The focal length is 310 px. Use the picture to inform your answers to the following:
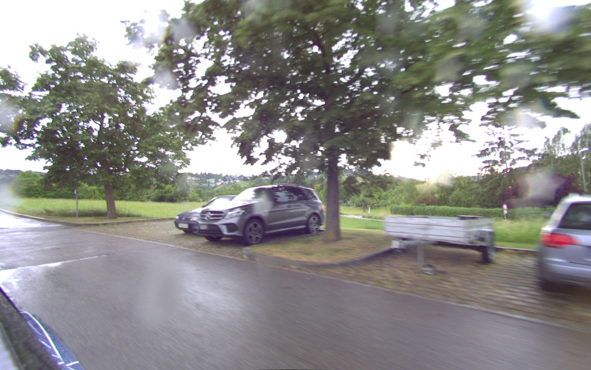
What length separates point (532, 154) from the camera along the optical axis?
1550 inches

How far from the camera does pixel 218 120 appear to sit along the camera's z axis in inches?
343

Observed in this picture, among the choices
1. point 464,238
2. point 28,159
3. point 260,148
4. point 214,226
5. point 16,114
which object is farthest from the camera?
point 28,159

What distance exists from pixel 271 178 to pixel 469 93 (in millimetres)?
6707

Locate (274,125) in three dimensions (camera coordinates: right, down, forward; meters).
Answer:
(-0.52, -1.77, 9.59)

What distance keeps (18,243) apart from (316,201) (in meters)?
9.11

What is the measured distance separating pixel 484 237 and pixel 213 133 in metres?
6.70

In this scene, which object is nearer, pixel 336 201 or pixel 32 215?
pixel 336 201

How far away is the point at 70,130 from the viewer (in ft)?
53.9

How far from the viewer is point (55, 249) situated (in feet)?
25.9

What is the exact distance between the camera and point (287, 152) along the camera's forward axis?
10.8 metres

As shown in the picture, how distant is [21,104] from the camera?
48.1 ft

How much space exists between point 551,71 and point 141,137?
1779 centimetres

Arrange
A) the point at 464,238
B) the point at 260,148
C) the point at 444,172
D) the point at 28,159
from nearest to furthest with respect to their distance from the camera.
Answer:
the point at 464,238 → the point at 260,148 → the point at 28,159 → the point at 444,172

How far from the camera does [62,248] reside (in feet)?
26.8

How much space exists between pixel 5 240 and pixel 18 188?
7081 centimetres

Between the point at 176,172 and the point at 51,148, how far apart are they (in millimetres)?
6128

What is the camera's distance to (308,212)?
10369 mm

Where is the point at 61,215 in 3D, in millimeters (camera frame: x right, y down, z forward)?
(-13619, 1835, 18201)

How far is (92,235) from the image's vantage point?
10639mm

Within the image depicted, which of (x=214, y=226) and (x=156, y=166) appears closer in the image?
(x=214, y=226)

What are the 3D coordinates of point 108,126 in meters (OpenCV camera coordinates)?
(-11.00, -3.35, 18.55)
